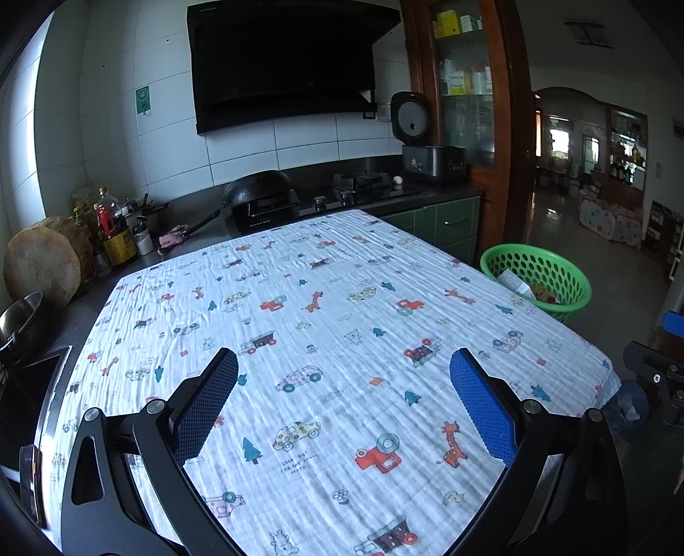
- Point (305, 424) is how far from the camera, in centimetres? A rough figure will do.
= 23
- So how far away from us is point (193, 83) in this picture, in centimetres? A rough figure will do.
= 75
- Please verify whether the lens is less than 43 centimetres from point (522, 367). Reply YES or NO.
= YES.
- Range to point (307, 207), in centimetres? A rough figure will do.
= 96
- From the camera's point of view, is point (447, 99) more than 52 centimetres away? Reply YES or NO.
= YES.
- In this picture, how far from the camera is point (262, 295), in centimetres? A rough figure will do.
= 44
